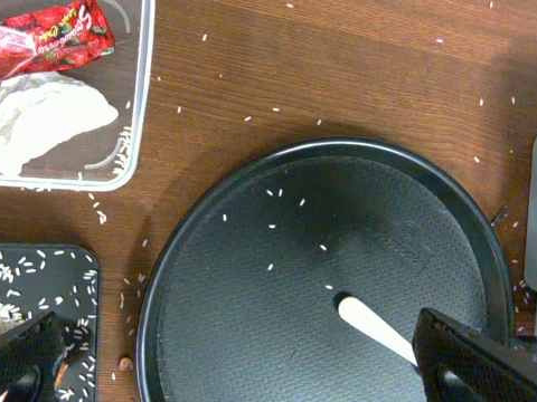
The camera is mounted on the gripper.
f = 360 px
Input: Determine the axial distance between the fingertips and the red wrapper at (57,38). I need it in centimeters.
Output: 24.0 cm
Input: sideways + vertical offset from gripper axis to the red wrapper at (57,38)
I need it in centimeters.
Output: 14.5 cm to the left; 6.3 cm up
